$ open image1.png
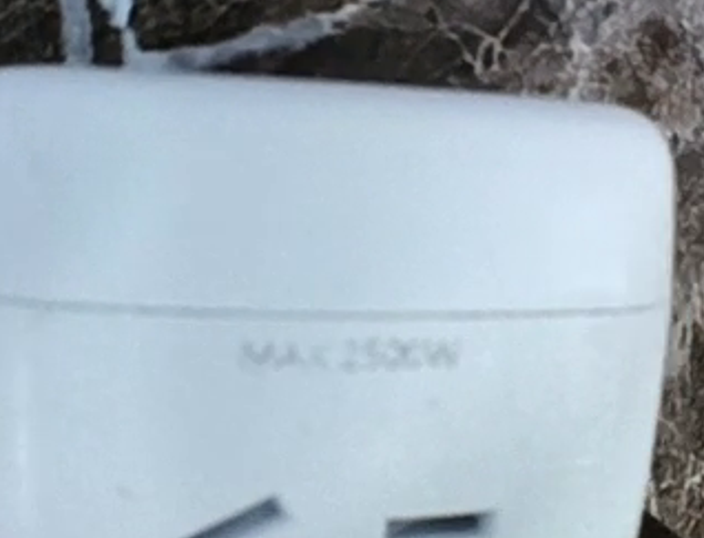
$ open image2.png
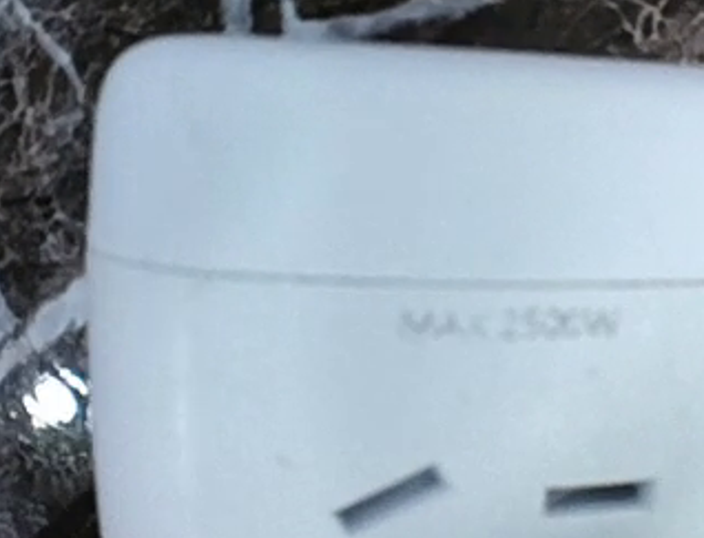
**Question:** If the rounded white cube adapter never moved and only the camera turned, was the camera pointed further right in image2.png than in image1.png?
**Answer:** No.

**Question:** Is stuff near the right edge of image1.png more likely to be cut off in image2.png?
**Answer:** Yes.

